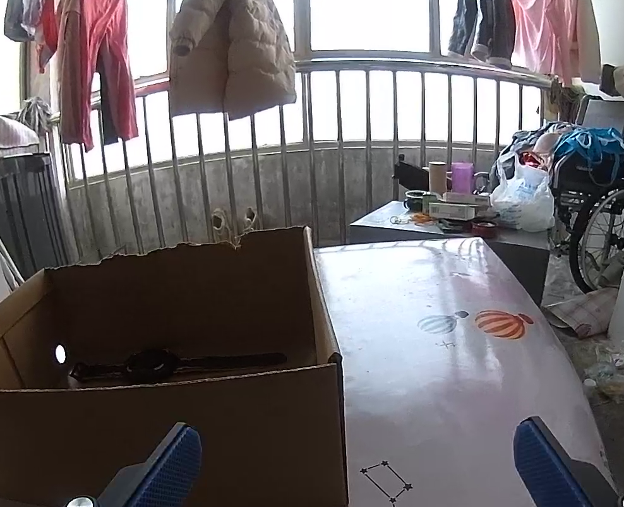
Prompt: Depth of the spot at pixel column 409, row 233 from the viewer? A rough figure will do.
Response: The camera is 99cm from the spot at pixel column 409, row 233.

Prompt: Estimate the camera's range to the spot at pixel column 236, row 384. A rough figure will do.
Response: Looks like 15cm.

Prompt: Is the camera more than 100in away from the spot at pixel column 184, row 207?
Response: no

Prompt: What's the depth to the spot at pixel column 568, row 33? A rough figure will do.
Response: That's 133cm.

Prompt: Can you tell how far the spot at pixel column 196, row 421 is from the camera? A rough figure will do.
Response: 16cm, roughly.

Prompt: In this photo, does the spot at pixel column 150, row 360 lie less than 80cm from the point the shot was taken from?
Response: yes

